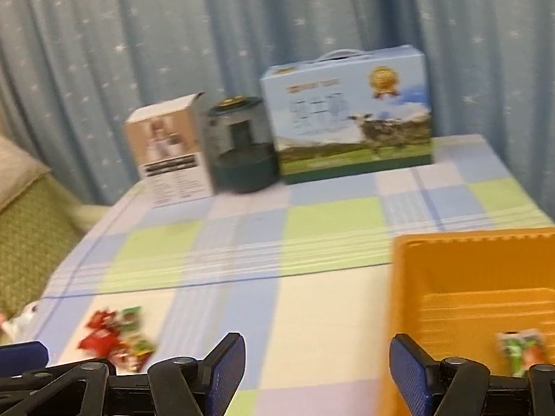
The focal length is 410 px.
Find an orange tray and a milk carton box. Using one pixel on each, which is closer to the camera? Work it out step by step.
Orange tray: at (499, 260), depth ≈ 42.1 cm
Milk carton box: at (352, 115), depth ≈ 68.5 cm
Comparison: 42.1 < 68.5
Closer: orange tray
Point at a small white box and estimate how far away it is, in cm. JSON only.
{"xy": [168, 150], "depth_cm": 72.7}
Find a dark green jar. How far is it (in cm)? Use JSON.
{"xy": [242, 145], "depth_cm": 72.3}
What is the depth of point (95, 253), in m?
0.677
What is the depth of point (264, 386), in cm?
39.2
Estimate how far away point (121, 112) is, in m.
1.240
